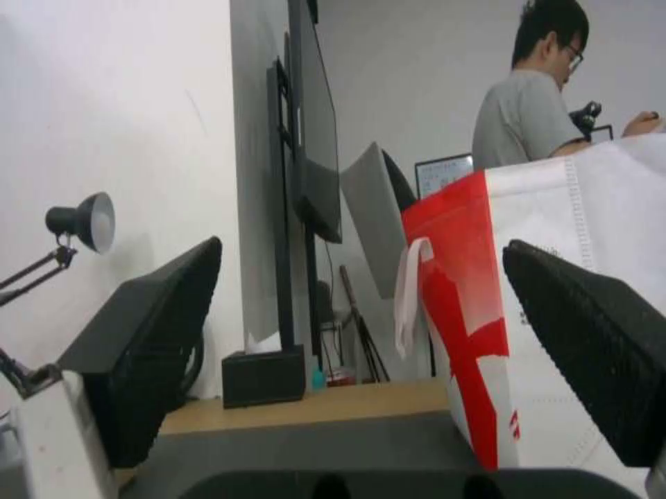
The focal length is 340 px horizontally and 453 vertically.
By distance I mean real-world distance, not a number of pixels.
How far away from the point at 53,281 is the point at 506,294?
4.256 ft

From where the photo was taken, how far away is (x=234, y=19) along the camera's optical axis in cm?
108.2

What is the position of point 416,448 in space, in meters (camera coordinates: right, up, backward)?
(0.116, -0.223, -0.499)

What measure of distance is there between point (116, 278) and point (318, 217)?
2.146 feet

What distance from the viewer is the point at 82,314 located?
1012 millimetres

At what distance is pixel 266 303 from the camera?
1168mm

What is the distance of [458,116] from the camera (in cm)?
295.4

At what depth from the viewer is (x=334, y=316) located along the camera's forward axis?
219.8 cm

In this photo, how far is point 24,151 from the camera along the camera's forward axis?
1072mm

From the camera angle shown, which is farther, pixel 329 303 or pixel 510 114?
pixel 329 303

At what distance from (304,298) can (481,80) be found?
2.39 meters

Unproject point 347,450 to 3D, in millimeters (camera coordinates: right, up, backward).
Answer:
(11, -232, -515)

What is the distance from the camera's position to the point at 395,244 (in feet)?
6.31

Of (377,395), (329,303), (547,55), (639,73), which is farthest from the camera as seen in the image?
(639,73)

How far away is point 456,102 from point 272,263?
2389mm

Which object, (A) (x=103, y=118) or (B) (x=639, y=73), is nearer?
(A) (x=103, y=118)

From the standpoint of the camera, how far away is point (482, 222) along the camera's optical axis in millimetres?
316

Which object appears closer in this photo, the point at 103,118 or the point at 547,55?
the point at 103,118

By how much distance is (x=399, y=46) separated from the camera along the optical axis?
10.158 feet

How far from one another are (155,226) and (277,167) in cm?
41.3

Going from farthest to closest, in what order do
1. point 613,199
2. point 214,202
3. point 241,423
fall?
point 214,202, point 241,423, point 613,199

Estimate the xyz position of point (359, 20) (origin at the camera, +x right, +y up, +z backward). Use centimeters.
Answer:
(19.1, 168.7, -318.2)

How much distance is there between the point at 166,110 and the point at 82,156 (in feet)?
1.01
